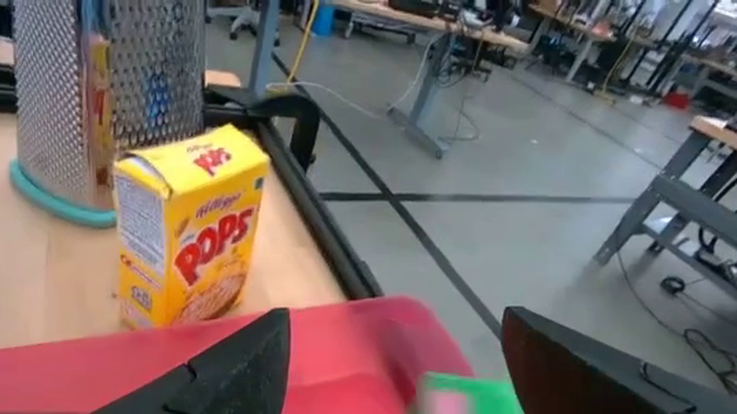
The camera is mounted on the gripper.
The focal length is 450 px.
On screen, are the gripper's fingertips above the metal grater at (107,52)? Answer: no
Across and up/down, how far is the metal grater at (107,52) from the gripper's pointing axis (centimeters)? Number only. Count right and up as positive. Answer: [-17.3, 7.6]
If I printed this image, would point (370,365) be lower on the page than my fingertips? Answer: yes
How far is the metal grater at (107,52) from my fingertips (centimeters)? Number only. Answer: 29.2
